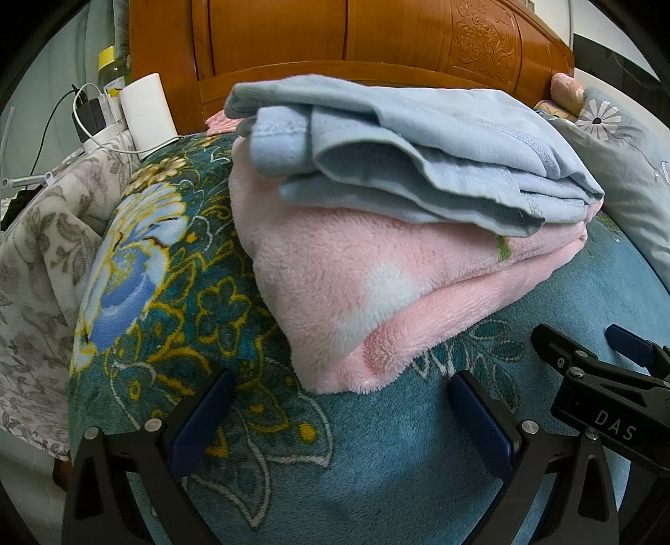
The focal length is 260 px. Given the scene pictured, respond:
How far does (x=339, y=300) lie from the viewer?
0.070 m

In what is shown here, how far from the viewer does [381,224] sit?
0.075 m

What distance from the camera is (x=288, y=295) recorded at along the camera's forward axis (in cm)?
7.7

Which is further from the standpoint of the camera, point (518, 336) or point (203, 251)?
point (203, 251)

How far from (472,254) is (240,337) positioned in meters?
0.106

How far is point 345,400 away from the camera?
0.334 ft

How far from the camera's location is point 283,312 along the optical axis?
0.079 m

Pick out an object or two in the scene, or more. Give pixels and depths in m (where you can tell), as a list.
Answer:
- folded light blue garment (418,146)
- carved wooden headboard (377,37)
- grey flowered pillow (628,167)
- white cylinder (146,109)
- folded pink fleece garment (356,285): 0.070 m
- teal floral bedspread (377,461): 0.086 m

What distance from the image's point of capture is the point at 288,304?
0.077 m

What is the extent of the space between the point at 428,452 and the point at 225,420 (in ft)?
0.281

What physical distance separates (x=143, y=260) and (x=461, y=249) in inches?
7.60

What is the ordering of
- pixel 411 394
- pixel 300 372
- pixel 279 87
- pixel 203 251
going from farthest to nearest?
pixel 203 251
pixel 411 394
pixel 300 372
pixel 279 87

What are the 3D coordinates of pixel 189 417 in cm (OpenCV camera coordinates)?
(-5.1, 4.2, 6.9)

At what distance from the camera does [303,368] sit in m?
0.079

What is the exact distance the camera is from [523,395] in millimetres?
100

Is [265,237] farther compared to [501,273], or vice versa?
[501,273]

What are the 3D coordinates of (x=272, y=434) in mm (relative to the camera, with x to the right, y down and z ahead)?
(-27, 57, 90)

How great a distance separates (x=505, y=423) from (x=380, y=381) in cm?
4.9
